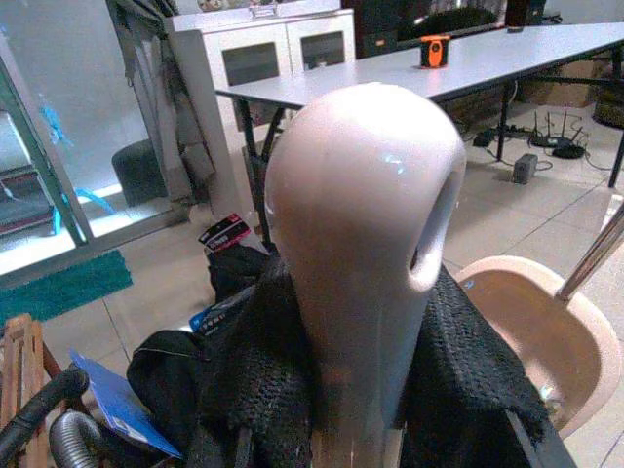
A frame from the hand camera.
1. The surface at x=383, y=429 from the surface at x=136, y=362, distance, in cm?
74.9 cm
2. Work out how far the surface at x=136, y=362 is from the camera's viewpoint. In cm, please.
71.3 cm
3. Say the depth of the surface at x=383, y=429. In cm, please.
7.3 cm
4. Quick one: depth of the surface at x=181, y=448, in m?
0.616 m
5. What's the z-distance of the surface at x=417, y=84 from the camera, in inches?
35.0 in
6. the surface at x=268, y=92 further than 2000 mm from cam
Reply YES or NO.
NO
